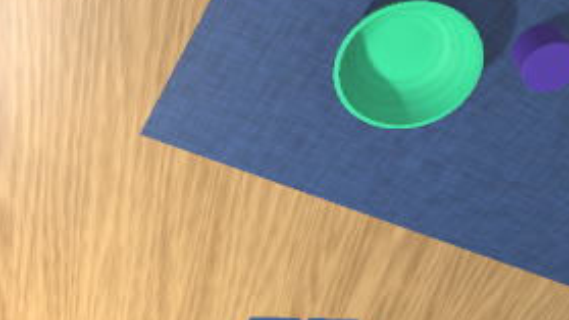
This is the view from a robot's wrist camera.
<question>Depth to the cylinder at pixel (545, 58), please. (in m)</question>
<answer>The depth is 0.431 m.</answer>
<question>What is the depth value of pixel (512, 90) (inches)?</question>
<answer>Around 18.6 in.</answer>
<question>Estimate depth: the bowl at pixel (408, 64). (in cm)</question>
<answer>Roughly 44.9 cm.</answer>
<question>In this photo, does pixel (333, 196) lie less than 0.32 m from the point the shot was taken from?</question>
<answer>Nope</answer>
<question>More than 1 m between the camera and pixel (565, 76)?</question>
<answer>Nope</answer>
